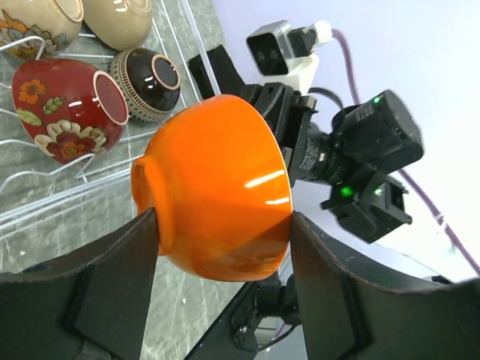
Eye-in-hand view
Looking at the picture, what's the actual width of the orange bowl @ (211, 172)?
0.064 m
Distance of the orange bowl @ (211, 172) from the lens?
0.130 m
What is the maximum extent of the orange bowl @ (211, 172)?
0.094 m
